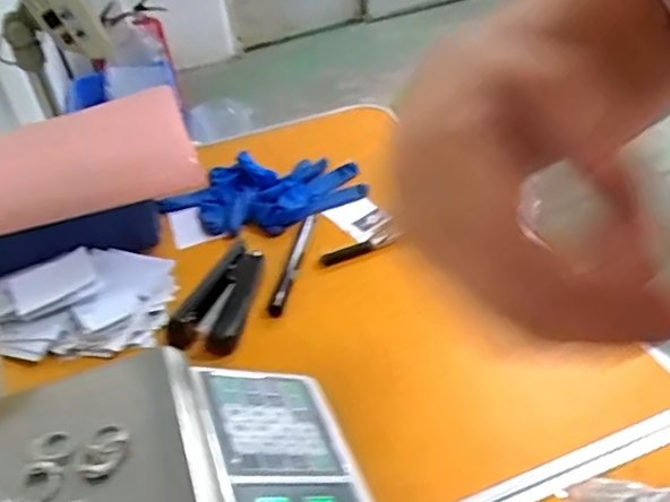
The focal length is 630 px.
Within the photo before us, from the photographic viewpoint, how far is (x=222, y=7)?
2624mm

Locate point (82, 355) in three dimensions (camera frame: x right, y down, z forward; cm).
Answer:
(-22.6, 9.4, 56.7)

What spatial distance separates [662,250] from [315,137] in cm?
81.1

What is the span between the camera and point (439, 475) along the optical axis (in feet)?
1.679

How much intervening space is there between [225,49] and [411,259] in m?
2.352

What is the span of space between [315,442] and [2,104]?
62.63 inches

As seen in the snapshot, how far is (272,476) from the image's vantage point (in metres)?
0.379

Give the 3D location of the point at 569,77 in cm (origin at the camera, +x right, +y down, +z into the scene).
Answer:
(6.6, -4.9, 17.9)

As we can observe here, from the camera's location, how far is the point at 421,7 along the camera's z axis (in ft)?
8.543

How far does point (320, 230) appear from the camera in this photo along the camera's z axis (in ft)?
2.163

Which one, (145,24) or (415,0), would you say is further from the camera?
(415,0)

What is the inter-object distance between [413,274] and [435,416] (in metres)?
0.144

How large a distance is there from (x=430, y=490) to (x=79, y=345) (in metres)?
0.330

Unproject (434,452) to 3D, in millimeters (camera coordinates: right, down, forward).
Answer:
(81, 165, 517)

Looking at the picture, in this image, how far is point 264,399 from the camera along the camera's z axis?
0.437 metres

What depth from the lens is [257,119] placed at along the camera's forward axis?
2.022m

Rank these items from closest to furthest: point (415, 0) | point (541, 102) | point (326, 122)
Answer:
point (541, 102) → point (326, 122) → point (415, 0)

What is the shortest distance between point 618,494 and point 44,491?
33.4cm

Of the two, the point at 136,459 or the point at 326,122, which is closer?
the point at 136,459

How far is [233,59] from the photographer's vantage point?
282.6 centimetres

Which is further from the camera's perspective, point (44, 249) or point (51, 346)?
point (44, 249)

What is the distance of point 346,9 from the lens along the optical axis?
8.541 ft

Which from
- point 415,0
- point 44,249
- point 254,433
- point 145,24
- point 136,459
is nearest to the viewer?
point 136,459
